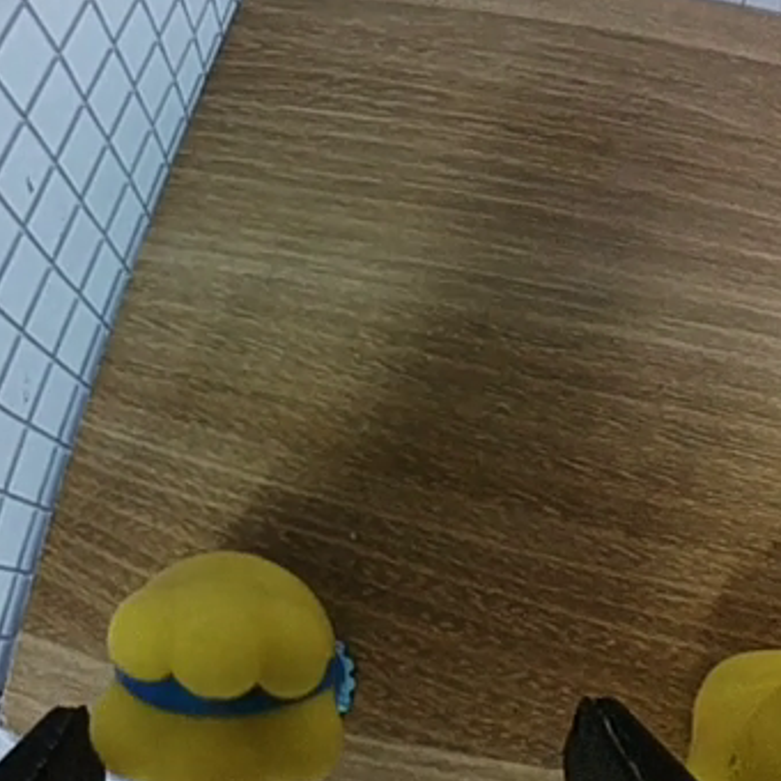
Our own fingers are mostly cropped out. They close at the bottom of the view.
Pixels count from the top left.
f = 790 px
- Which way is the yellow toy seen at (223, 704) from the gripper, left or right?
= left
